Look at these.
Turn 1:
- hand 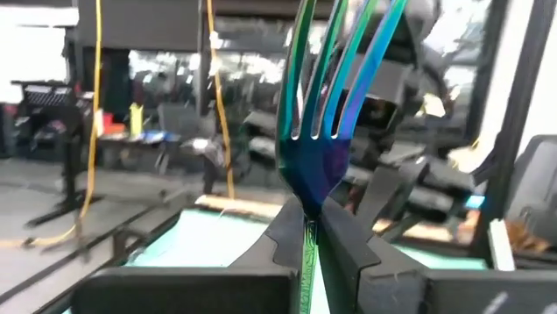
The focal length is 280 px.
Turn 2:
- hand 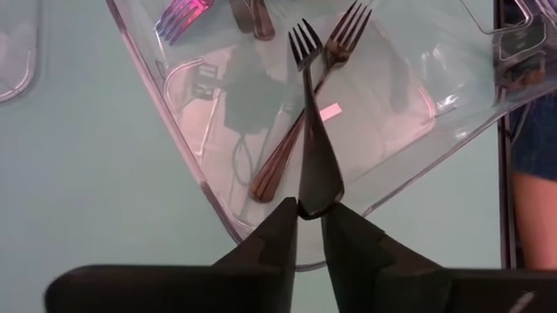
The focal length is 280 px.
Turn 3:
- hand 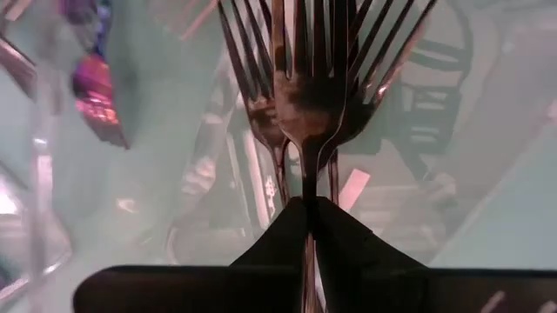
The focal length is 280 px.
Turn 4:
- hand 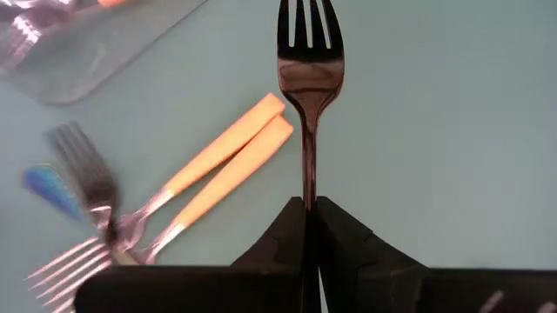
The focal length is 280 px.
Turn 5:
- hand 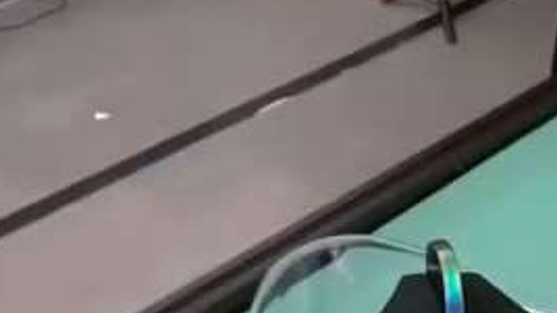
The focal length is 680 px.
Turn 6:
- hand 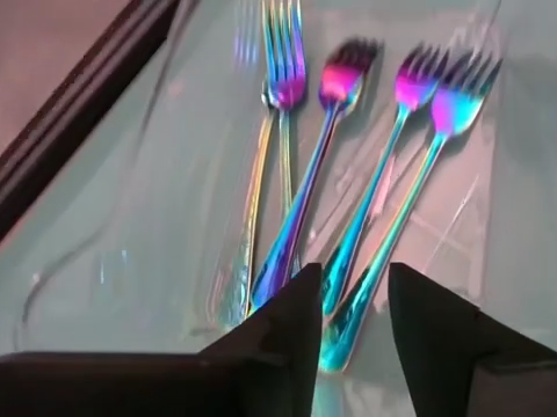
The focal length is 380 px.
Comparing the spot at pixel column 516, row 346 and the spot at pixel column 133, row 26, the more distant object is the spot at pixel column 133, row 26.
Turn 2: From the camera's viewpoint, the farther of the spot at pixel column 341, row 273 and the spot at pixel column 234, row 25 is the spot at pixel column 234, row 25.
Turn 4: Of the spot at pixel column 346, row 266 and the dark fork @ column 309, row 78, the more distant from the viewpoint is the dark fork @ column 309, row 78.
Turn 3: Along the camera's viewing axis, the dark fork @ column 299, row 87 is 0.10 m out.
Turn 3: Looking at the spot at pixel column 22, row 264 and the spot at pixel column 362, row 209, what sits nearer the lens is the spot at pixel column 362, row 209.
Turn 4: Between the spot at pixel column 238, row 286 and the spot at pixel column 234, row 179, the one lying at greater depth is the spot at pixel column 234, row 179.
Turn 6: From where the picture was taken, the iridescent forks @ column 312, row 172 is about 0.21 m away.
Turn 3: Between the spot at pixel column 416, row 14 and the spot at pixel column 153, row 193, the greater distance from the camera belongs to the spot at pixel column 153, row 193.
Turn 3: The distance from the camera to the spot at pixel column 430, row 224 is 0.15 m.
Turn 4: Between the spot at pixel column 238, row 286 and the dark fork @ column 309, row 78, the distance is 0.08 m.
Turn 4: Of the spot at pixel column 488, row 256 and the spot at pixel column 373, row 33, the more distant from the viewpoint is the spot at pixel column 373, row 33.
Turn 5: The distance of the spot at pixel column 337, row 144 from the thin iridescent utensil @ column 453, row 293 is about 1.69 m.
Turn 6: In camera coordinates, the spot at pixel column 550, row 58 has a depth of 0.20 m.
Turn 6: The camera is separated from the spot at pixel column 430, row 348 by 0.07 m.
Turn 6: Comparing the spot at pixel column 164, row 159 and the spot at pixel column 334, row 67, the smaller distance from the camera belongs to the spot at pixel column 334, row 67.
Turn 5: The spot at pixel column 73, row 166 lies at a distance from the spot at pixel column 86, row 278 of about 0.41 m.
